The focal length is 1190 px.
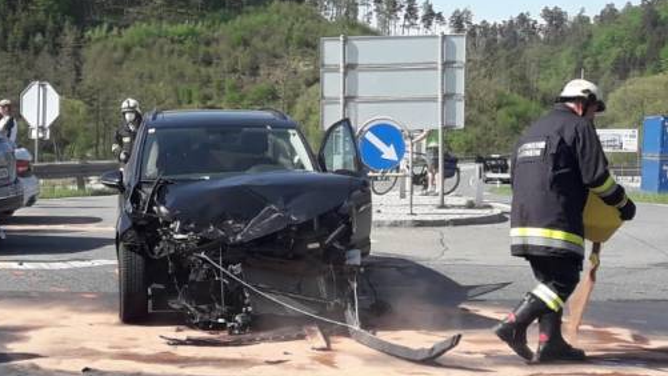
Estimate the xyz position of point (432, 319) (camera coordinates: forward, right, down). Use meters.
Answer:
(9.73, 0.79, 1.07)

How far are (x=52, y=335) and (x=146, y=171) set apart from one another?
1.80 metres

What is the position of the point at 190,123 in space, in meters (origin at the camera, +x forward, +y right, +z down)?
(10.54, -1.28, -0.57)

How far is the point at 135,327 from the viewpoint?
9.01 metres

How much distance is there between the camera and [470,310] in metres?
10.3

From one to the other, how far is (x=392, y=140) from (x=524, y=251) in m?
9.70

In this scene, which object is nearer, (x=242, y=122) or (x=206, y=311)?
(x=206, y=311)

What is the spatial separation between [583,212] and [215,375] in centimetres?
261

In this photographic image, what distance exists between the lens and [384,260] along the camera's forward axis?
13606 mm

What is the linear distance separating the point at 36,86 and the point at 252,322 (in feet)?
62.8

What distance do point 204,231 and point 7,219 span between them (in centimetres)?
1104

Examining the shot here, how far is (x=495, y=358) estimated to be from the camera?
8.08m

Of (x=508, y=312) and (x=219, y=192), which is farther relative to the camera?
(x=508, y=312)

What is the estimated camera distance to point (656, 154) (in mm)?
40806

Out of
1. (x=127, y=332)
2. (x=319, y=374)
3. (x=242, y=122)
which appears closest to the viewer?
(x=319, y=374)

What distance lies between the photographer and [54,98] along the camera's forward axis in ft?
88.6

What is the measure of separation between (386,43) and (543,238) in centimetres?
1288

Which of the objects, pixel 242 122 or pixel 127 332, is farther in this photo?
pixel 242 122

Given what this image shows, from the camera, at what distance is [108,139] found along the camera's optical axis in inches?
2102

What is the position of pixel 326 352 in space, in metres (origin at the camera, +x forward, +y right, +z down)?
(8.05, -0.05, 1.11)

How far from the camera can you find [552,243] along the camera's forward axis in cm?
766

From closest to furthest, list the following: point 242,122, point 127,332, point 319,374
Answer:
1. point 319,374
2. point 127,332
3. point 242,122

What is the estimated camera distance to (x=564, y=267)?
25.4ft
